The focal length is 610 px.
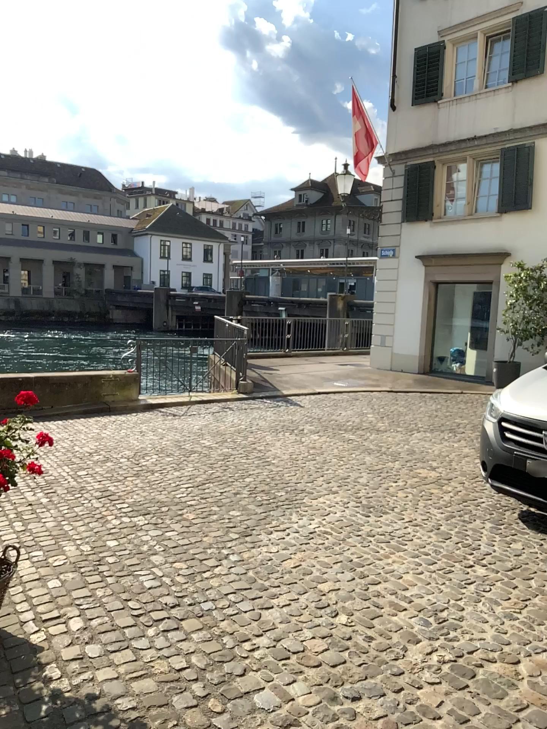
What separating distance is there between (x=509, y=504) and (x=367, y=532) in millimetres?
1335

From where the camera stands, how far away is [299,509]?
448 cm

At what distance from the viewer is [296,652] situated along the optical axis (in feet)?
8.59

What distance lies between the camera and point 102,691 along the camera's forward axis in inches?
92.3

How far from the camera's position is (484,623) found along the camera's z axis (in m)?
2.90

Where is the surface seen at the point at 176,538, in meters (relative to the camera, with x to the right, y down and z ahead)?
(-0.64, 1.15, 3.96)

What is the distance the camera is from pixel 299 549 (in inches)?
148

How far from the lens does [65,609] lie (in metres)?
2.97

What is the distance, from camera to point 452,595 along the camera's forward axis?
3.17 meters

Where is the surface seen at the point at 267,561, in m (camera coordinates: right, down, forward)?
(-0.04, 1.17, 3.58)

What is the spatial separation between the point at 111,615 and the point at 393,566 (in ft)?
5.19

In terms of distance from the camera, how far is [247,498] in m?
4.75

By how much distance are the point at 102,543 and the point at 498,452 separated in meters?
2.90

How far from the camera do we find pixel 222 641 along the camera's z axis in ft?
8.85

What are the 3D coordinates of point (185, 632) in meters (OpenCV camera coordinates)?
(-0.41, 1.23, 2.76)
